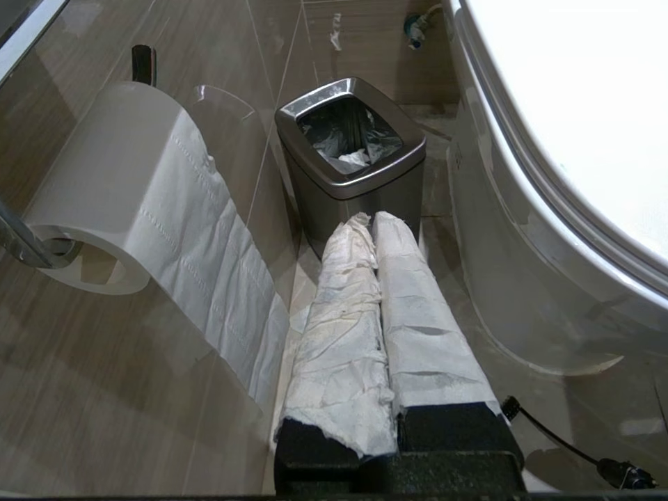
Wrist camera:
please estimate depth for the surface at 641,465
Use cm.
Close to 66.3cm.
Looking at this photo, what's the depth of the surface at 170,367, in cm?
Somewhere near 42.9cm.
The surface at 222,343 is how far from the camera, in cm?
It's 32.6cm away.
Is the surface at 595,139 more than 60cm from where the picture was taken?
no
